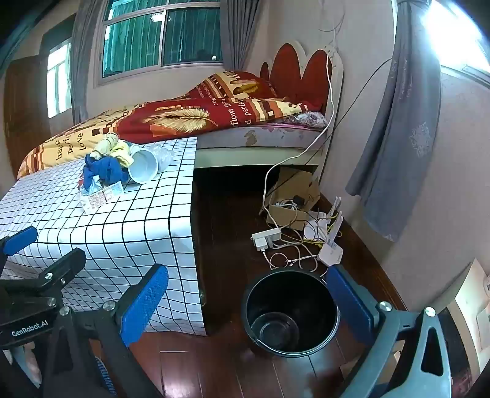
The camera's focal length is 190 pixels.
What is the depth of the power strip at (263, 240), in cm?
88.4
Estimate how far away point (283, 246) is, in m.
0.857
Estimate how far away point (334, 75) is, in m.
0.731
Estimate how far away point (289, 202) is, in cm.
108.1
